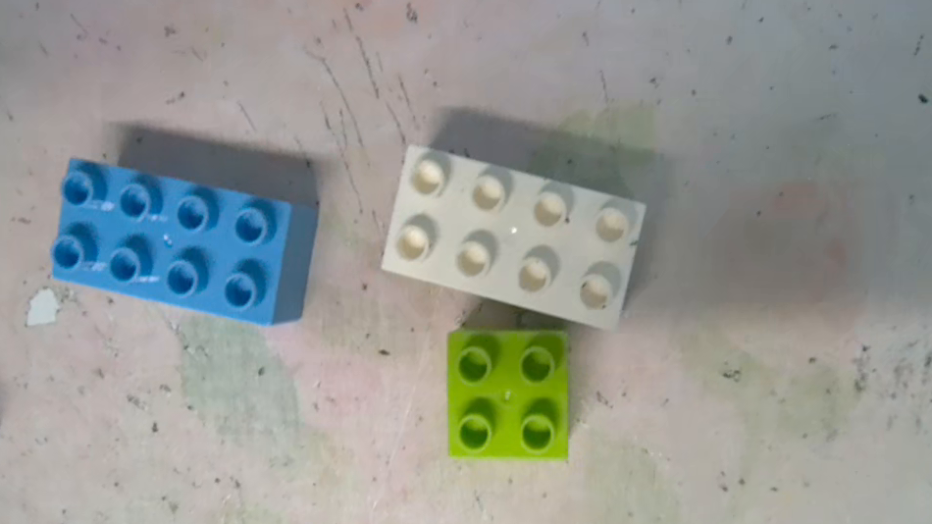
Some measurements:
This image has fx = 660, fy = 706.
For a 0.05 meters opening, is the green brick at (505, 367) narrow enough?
Yes.
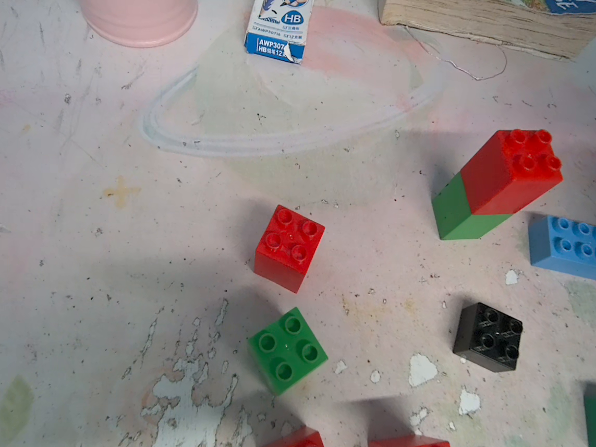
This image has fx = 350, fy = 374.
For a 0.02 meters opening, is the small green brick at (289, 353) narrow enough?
No.
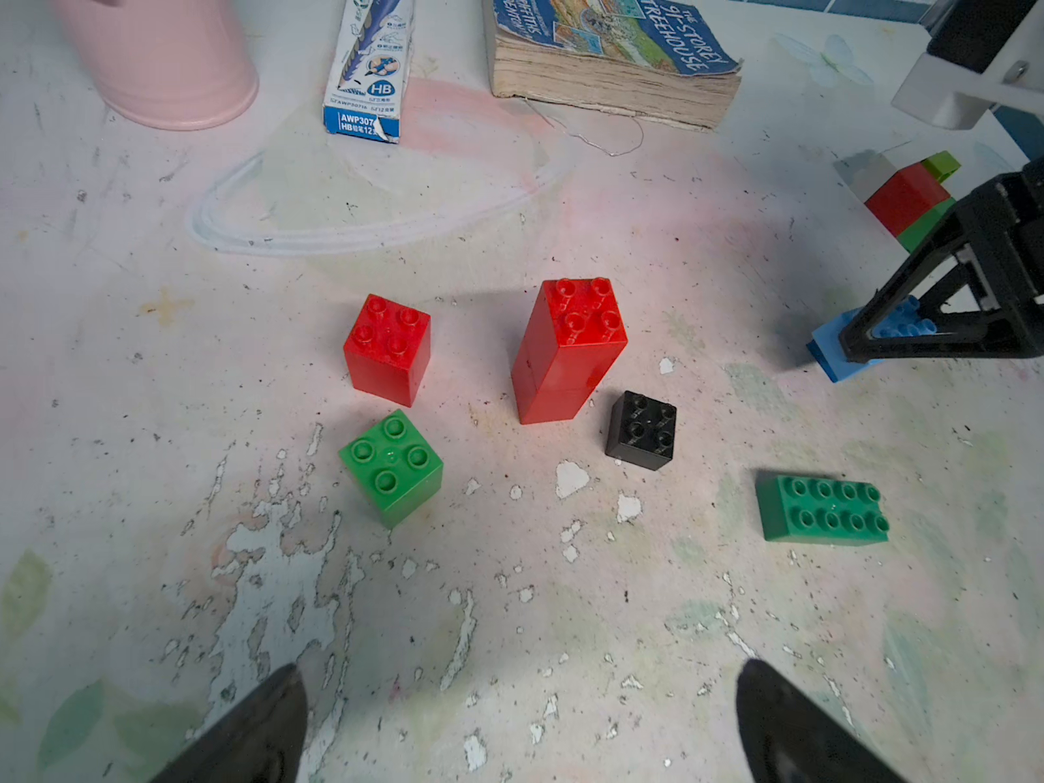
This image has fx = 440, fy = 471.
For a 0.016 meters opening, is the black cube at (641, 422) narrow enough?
No.
